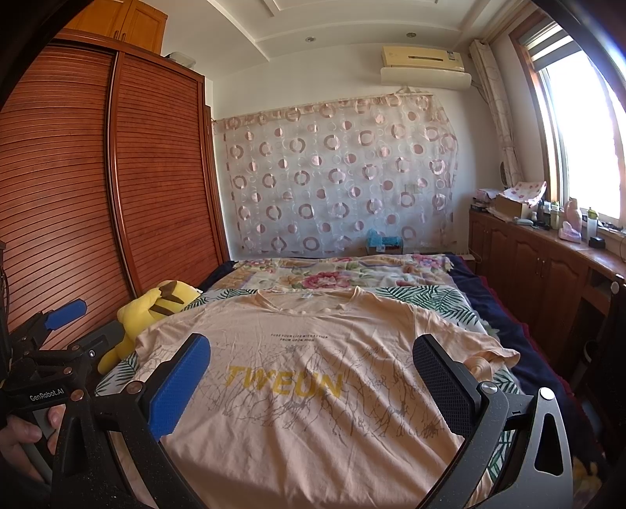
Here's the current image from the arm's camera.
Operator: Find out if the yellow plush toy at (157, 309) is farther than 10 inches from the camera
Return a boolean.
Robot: true
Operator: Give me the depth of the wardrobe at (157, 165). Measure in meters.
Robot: approximately 0.962 meters
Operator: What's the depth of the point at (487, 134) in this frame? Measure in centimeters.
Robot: approximately 160.0 centimeters
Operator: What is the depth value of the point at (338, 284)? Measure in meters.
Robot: approximately 1.309 meters
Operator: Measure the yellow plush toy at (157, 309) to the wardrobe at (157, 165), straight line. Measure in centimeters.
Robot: approximately 74.5 centimeters
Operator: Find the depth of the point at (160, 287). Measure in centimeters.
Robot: approximately 76.0 centimeters
